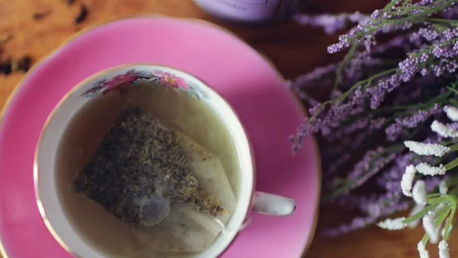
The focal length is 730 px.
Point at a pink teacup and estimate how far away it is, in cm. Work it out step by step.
Location: (94, 219)
Endpoints: (41, 134), (290, 213)
Size in pixels = √((290 − 41)² + (213 − 134)²) = 261 px
Actual size ≈ 11.1 cm
Depth = focal length × actual size ÷ size in pixels = 730 × 11.1 ÷ 261 = 31.0 cm
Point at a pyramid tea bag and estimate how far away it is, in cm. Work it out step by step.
Location: (159, 184)
Endpoints: (101, 142), (222, 228)
Size in pixels = √((222 − 101)² + (228 − 142)²) = 148 px
Actual size ≈ 6.6 cm
Depth = focal length × actual size ÷ size in pixels = 730 × 6.6 ÷ 148 = 32.6 cm
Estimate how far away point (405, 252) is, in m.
0.35
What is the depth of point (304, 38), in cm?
34.3
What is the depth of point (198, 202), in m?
0.33
